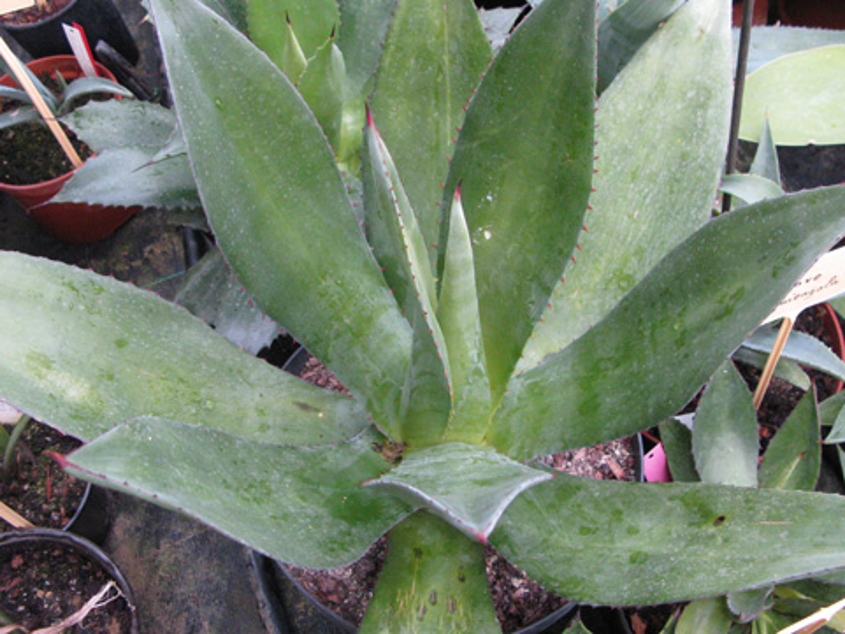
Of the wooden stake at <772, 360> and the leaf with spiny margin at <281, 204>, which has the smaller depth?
the leaf with spiny margin
